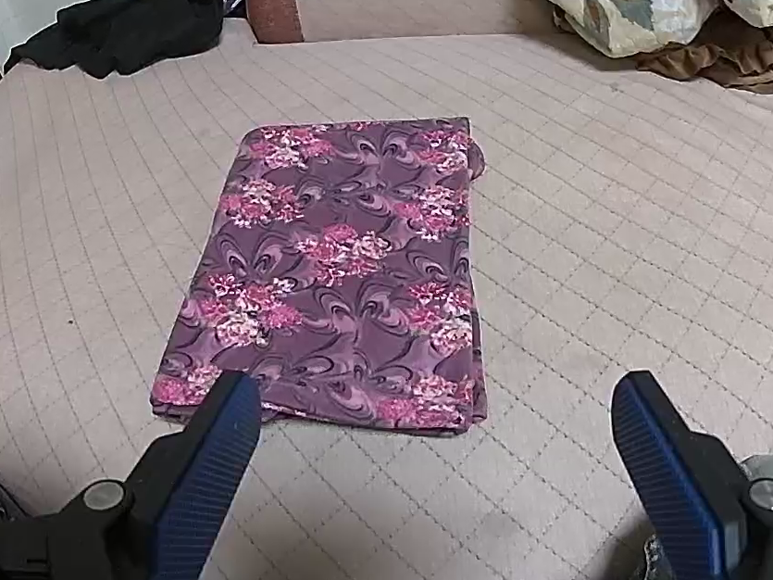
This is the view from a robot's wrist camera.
Q1. Is the strip of image to the left of the quilted beige cushion at pixel x=685, y=232 wider than the strip to its right? Format: JSON
A1. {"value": "yes"}

Q2. Swinging the camera to the right, is the garment at pixel x=171, y=14 lost from view later or earlier than the middle of the current shot? Format: JSON
A2. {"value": "earlier"}

Q3. In a left-to-right scan of the image, is the quilted beige cushion at pixel x=685, y=232 met before or after the midpoint? Format: JSON
A3. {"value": "after"}

